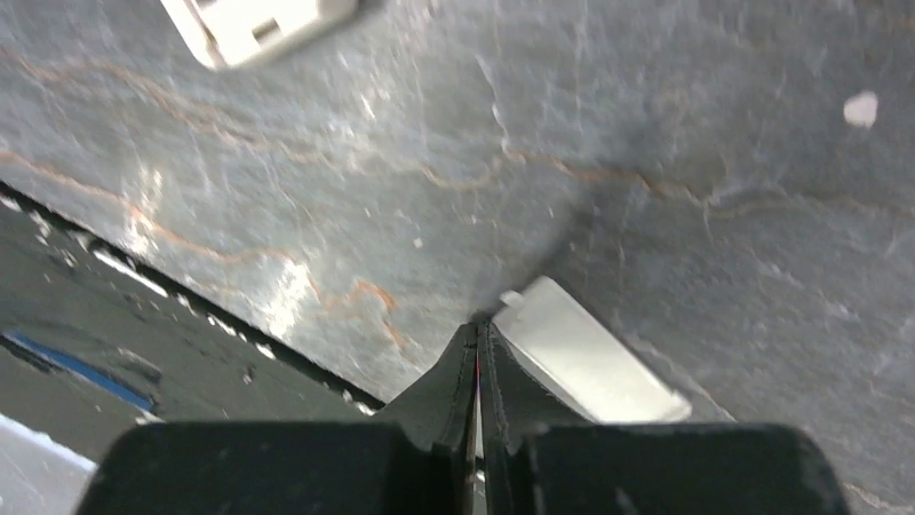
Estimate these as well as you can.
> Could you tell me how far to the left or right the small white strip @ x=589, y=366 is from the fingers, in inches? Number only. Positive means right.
1.3
